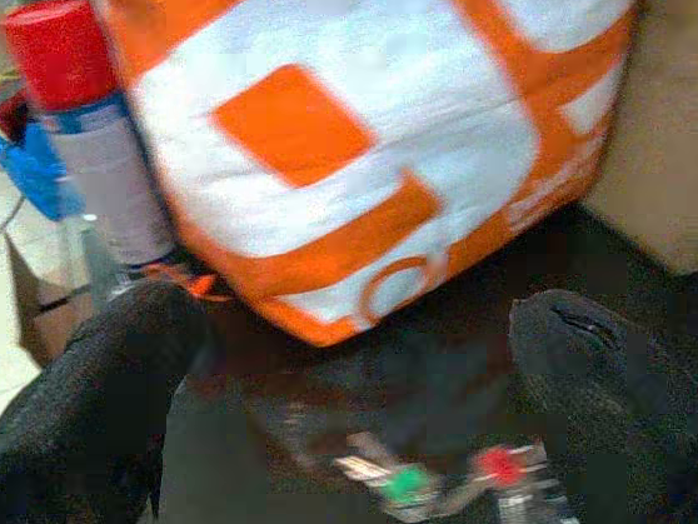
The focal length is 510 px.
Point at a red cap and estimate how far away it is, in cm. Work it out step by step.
Position in the image: (54, 36)
Edges: (39, 3), (84, 105)
Apparent size = sqrt((84 - 39)^2 + (105 - 3)^2) = 111 px
Real size ≈ 6.1 cm
Depth = focal length * real size / apparent size = 510 * 6.1 / 111 = 28.0 cm
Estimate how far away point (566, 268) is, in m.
0.348
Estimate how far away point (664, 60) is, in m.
0.290
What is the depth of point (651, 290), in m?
0.327
